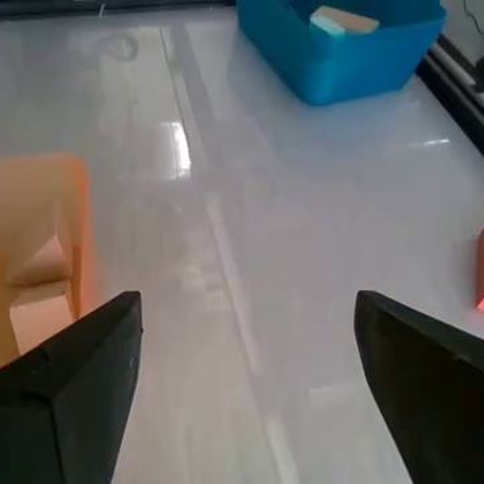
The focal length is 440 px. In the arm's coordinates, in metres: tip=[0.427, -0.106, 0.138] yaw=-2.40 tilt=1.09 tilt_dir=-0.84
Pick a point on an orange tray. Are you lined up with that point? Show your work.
Orange tray: pixel (78, 202)
Going straight down, the gripper lands at: (219, 464)
Gap right in the image ≈ -0.080 m
Gap up in the image ≈ 0.122 m
Image right, in the arm's axes = (cos(yaw), sin(yaw)) = (cos(-2.40), sin(-2.40)) = (-0.737, -0.675)
Image up, in the arm's axes = (-sin(yaw), cos(yaw)) = (0.675, -0.737)
Move = gap right · image right + gap up · image up = -0.080 · (-0.737, -0.675) + 0.122 · (0.675, -0.737) = (0.141, -0.036) m
Goal = tip + move = (0.427, -0.106) + (0.141, -0.036) = (0.568, -0.142) m
Distance to move = √(0.141² + (-0.036)²) = 0.146 m
Lined up (within 0.02 m)? 0.146 ≥ 0.02, so no
